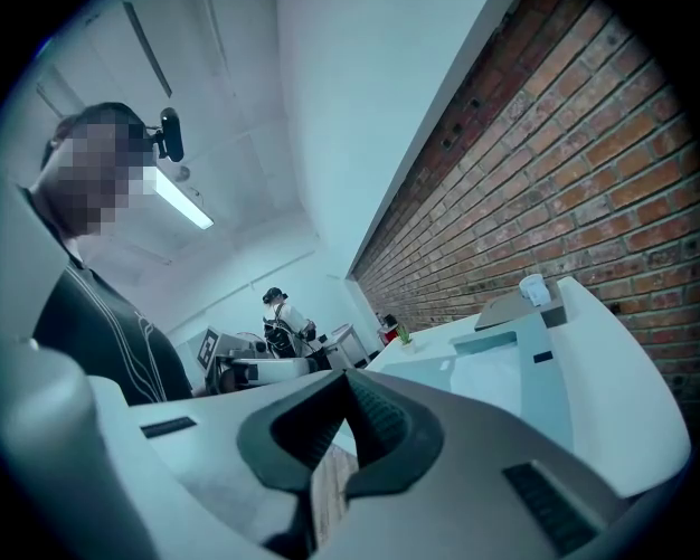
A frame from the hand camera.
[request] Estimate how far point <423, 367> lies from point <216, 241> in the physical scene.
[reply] 3685 millimetres
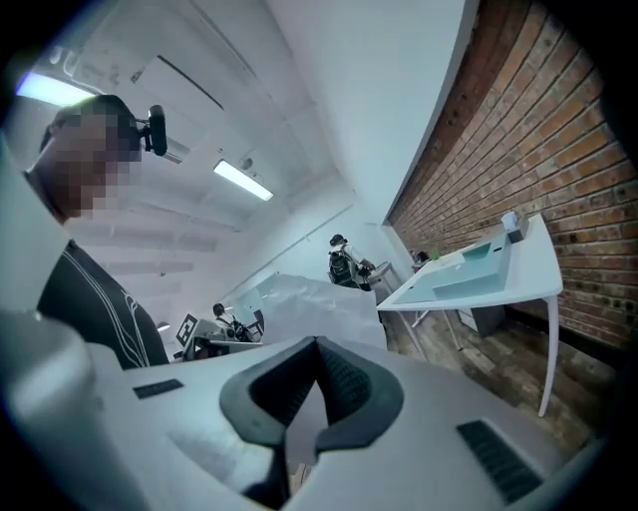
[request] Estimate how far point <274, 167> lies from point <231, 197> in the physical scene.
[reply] 1085 millimetres
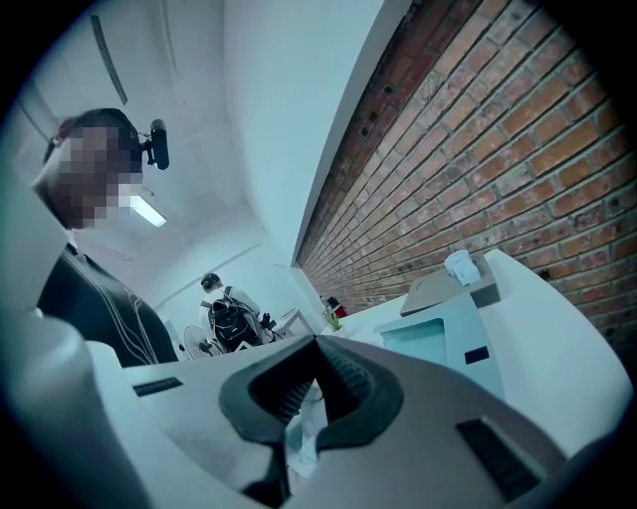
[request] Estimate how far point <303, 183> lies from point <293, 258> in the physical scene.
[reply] 1472 millimetres
